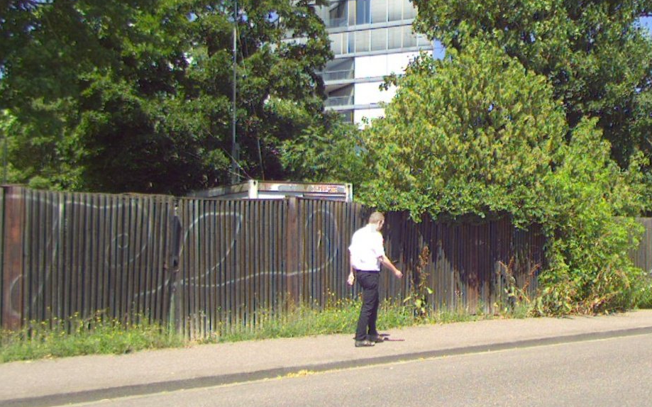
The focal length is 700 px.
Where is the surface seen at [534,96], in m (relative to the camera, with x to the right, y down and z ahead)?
(5.37, -2.63, 17.65)

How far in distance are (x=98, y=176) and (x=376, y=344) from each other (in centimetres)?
2467

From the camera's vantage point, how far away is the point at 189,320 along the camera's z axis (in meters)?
10.2

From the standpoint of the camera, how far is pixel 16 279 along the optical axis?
903 centimetres

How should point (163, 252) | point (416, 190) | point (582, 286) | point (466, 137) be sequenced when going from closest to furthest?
point (163, 252) < point (416, 190) < point (582, 286) < point (466, 137)

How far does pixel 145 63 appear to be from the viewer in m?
31.4

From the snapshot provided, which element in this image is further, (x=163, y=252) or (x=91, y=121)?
(x=91, y=121)

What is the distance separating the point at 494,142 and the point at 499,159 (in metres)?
0.87

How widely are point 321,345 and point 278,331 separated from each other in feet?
4.54

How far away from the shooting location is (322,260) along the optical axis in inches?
451

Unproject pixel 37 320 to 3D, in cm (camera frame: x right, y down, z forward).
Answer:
(-364, 142, 911)

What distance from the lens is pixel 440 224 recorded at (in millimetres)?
12888

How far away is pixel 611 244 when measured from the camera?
14.6 meters

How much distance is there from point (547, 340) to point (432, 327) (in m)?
1.76

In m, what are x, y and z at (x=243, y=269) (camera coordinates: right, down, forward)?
(-1.23, 0.96, 10.71)

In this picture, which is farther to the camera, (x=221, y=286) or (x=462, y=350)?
(x=221, y=286)

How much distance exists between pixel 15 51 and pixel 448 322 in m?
10.9

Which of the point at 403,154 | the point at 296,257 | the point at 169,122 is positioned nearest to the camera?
the point at 296,257

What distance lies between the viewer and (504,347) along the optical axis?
968 cm

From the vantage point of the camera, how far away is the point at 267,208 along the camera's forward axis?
11.0 m

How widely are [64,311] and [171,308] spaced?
1418 millimetres

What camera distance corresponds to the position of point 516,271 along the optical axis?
1401cm

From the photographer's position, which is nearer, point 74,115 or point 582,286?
point 582,286
